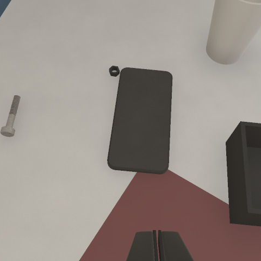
Query: In the approach direction, what's the distance between the fingertips and the nut located at <113, 69>? No need to be exact.
Result: 32 centimeters
Query: In which lateral direction, left or right, does the bolt located at <11, 118> sit relative to the gripper?
Result: left
Query: What's the approach-axis offset to the cup located at <235, 27> from the fingertips? No need to be exact.
Result: 28 centimeters
Query: So if I just push forward from here, do I pass within 4 centimeters of the phone located at <141, 122>? Reply YES or NO.
Result: YES
Query: to point at the cup located at <235, 27> how must the gripper move in left right and up down
No need to be exact.
Result: 11 centimeters to the right and 10 centimeters up
Query: From the wrist camera view, is the nut located at <113, 69> on the gripper's left side? Reply YES or NO.
Result: YES
